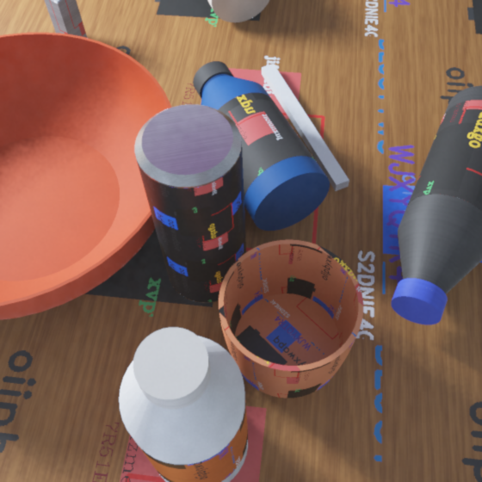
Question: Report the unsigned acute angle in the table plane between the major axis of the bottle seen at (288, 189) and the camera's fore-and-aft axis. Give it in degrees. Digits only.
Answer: 23

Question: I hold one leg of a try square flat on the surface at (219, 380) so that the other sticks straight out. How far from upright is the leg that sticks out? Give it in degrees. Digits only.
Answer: 59

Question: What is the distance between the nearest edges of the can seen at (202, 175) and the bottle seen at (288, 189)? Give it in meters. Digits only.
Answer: 0.012

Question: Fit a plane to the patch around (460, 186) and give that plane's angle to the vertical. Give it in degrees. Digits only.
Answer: 86

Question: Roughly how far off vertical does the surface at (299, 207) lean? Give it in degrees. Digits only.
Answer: 0

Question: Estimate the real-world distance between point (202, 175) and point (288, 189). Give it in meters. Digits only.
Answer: 0.113

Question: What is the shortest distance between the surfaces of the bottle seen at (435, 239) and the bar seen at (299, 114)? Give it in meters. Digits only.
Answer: 0.048

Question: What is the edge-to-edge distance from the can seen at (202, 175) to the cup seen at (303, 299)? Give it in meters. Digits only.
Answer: 0.008

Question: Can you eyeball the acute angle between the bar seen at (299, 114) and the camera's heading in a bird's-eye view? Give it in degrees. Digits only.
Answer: 20

